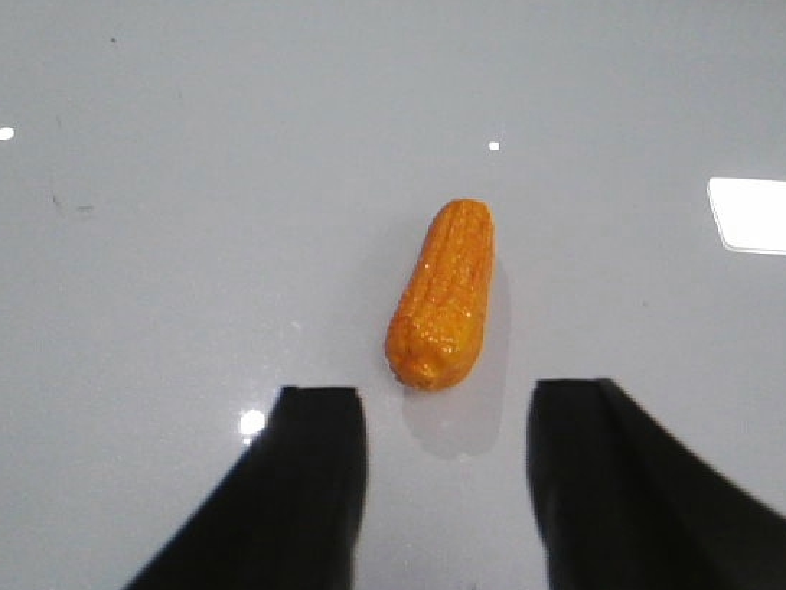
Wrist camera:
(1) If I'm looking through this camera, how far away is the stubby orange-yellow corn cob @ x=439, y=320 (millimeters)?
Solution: 341 mm
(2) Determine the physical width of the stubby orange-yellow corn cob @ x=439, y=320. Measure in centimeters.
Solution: 4.3 cm
